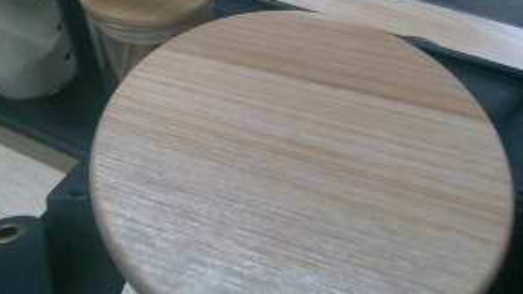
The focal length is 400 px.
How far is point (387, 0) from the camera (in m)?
0.365
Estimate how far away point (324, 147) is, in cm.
7.4
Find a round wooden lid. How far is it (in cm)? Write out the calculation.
Pixel: (302, 167)
Opposite edges: (89, 176), (509, 176)
Apparent span = 509 − 89 = 420 px
True span ≈ 7.5 cm
Depth = focal length × true span ÷ apparent span = 400 × 7.5 ÷ 420 = 7.1 cm
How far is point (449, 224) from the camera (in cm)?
6.5
